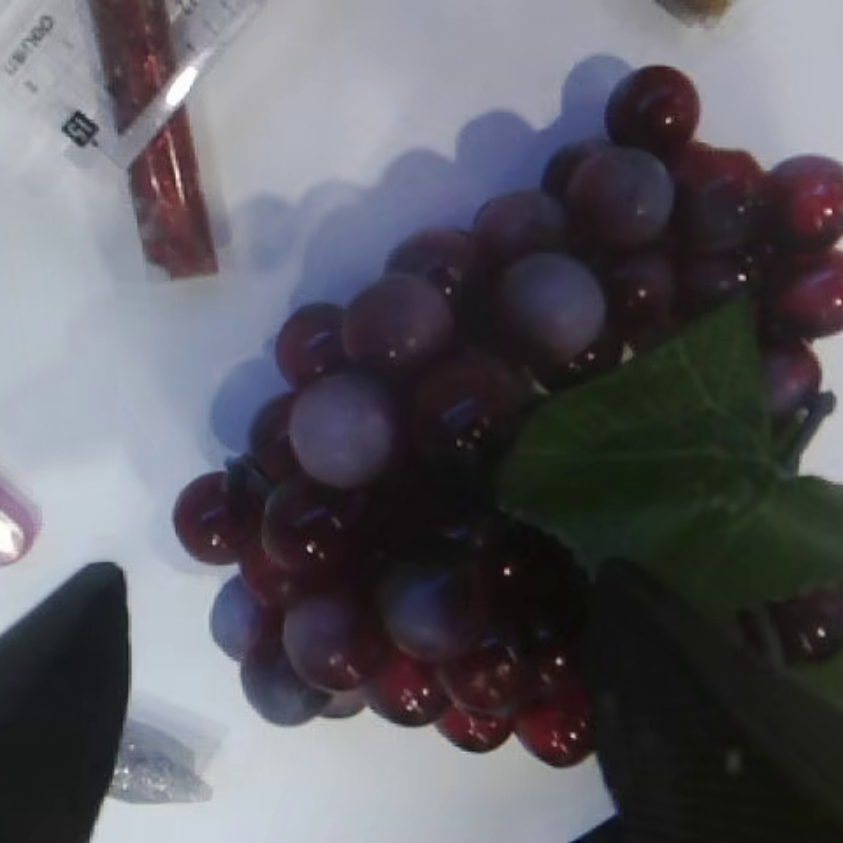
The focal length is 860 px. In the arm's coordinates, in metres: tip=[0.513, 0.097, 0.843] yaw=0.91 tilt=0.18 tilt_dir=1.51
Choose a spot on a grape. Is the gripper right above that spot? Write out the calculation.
Grape: pixel (345, 420)
Going straight down, the gripper lands at: (342, 567)
Error right in the picture ≈ 0.001 m
Error up in the picture ≈ 0.023 m
Picture right, in the arm's axes = (cos(yaw), sin(yaw)) = (cos(0.91), sin(0.91)) = (0.614, 0.790)
Picture up, in the arm's axes = (-sin(yaw), cos(yaw)) = (-0.790, 0.614)
Move = error right × picture right + error up × picture up = 0.001 × (0.614, 0.790) + 0.023 × (-0.790, 0.614) = (-0.018, 0.015) m
Goal = tip + move = (0.513, 0.097) + (-0.018, 0.015) = (0.495, 0.112) m
Distance to move = √((-0.018)² + 0.015²) = 0.023 m
Lined up (within 0.02 m)? 0.023 ≥ 0.02, so no
